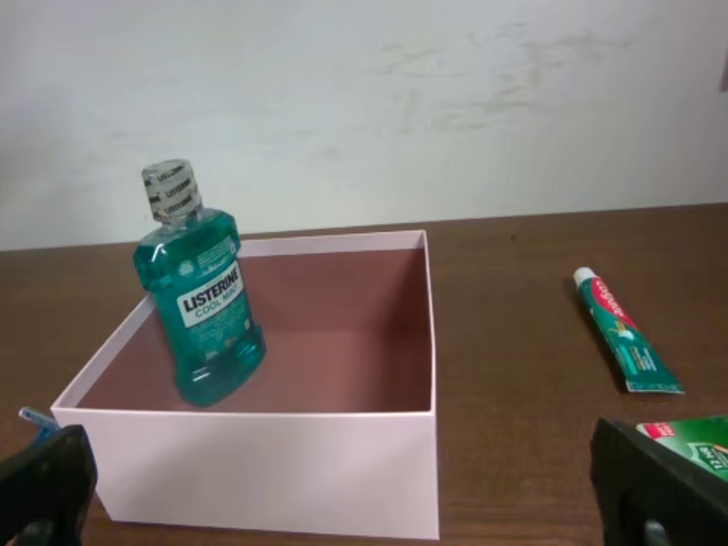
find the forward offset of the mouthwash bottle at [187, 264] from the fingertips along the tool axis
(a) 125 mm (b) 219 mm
b

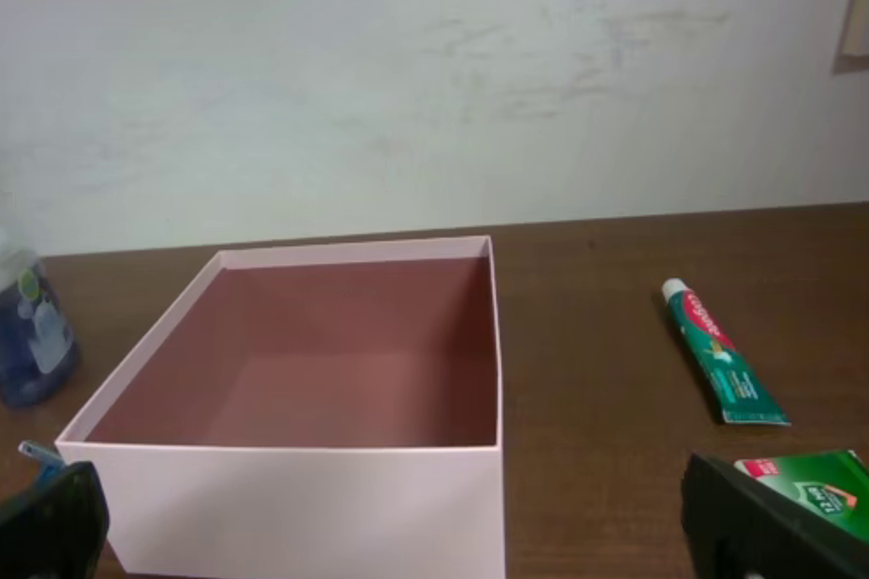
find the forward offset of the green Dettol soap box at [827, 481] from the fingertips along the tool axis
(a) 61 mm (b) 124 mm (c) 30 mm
b

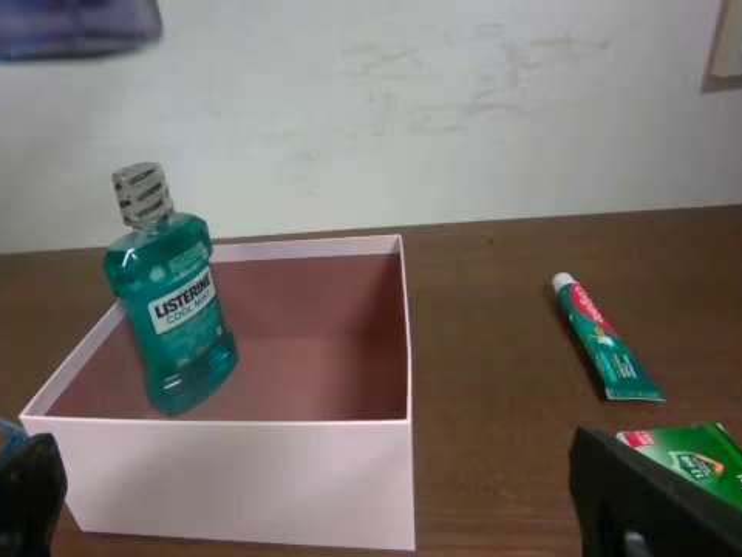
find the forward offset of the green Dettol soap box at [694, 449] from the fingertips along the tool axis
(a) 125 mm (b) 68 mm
a

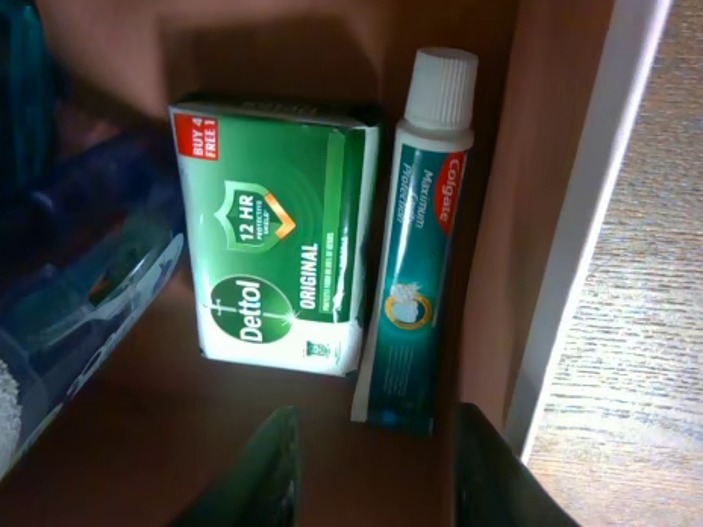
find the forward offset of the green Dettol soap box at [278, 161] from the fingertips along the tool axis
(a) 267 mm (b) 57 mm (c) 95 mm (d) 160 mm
b

